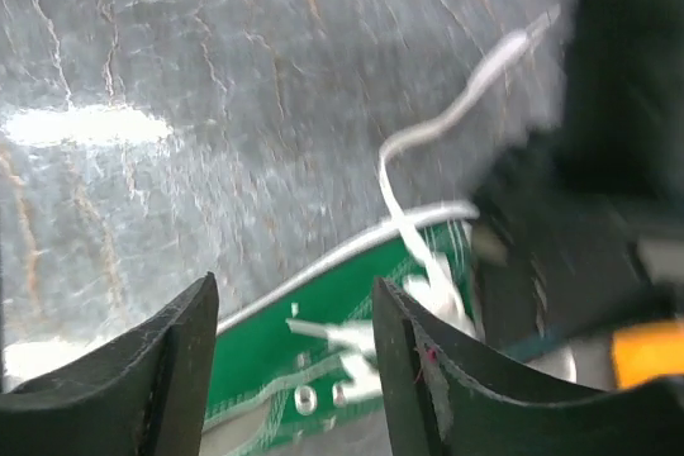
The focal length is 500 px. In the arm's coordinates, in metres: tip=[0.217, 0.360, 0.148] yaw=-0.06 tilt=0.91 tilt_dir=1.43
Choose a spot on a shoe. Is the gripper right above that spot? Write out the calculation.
Shoe: at (322, 361)
Where the gripper would land: (271, 268)
Error right in the image ≈ 0.019 m
Error up in the image ≈ -0.039 m
Image right, in the arm's axes = (cos(yaw), sin(yaw)) = (cos(-0.06), sin(-0.06)) = (0.998, -0.060)
Image up, in the arm's axes = (-sin(yaw), cos(yaw)) = (0.060, 0.998)
Move = error right × image right + error up × image up = 0.019 × (0.998, -0.060) + (-0.039) × (0.060, 0.998) = (0.017, -0.040) m
New position = tip + move = (0.217, 0.360) + (0.017, -0.040) = (0.234, 0.320) m
Length of the move = √(0.017² + (-0.040)²) = 0.043 m
Lined up (within 0.02 m)? 0.043 ≥ 0.02, so no
